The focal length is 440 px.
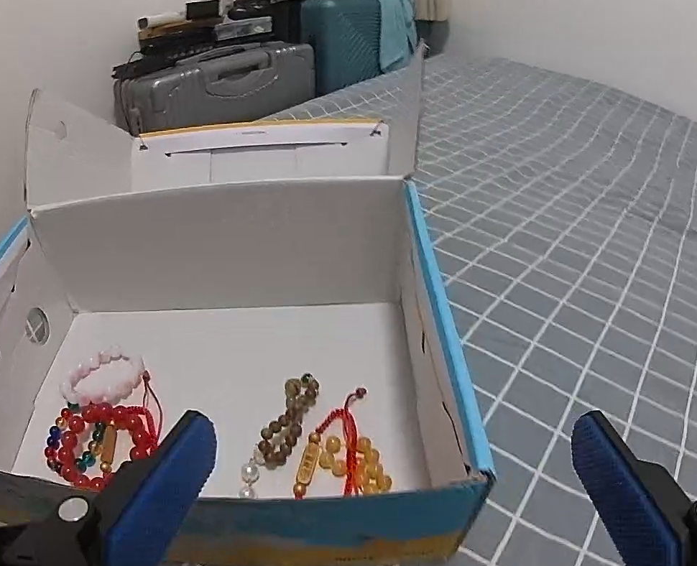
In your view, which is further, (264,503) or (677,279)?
(677,279)

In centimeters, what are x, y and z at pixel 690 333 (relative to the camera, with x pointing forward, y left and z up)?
(34.9, -34.4, -5.0)

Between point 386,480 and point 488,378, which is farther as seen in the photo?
point 488,378

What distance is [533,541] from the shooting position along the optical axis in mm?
216

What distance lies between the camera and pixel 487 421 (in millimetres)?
288

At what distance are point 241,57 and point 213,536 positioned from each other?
3.117 ft

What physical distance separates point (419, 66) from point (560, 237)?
29.3 cm

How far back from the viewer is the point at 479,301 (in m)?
0.39

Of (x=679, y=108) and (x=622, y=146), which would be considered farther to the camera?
(x=679, y=108)

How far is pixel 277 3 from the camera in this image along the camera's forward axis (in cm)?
95.5

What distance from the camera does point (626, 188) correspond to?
2.069 feet

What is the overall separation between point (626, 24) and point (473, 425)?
1229 millimetres

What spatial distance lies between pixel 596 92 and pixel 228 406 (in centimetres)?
113.7

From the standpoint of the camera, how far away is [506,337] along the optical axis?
35.2 cm

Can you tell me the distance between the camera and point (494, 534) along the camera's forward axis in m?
0.22

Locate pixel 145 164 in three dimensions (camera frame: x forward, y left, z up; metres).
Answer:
(0.537, 0.275, 0.158)

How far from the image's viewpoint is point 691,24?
72.8cm

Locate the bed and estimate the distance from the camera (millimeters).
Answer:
[637,294], 401 millimeters
